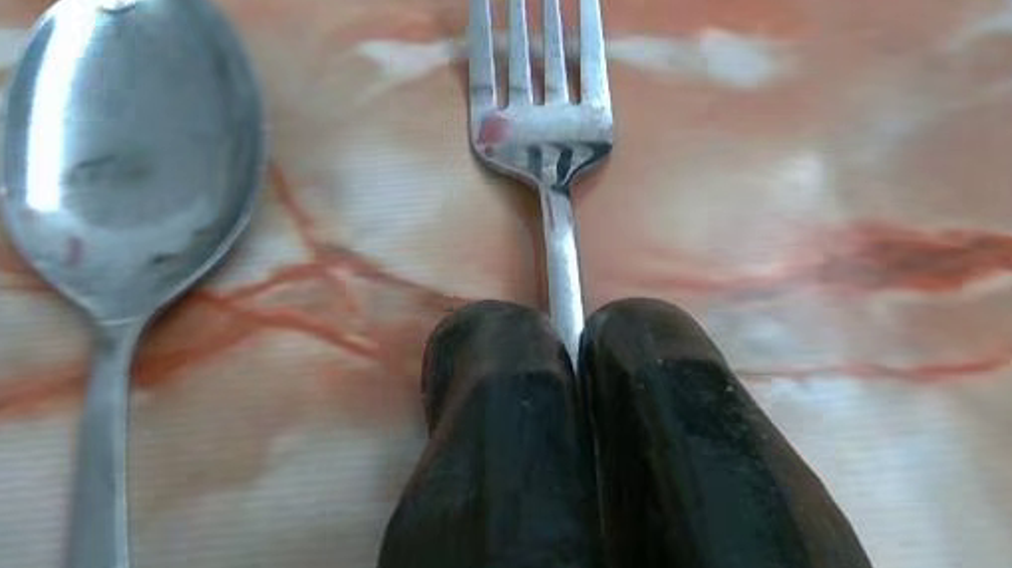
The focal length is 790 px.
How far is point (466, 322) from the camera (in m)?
0.102
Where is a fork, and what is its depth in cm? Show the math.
Pixel: (553, 140)
Edges: (470, 137), (613, 134)
Span in pixels = sqrt((613 - 470)^2 + (137 - 134)^2) = 143 px
True span: about 2.3 cm
Distance = focal length * true span / span in pixels = 790 * 2.3 / 143 = 12.7 cm
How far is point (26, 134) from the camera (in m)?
0.117
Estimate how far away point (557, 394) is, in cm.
8.0
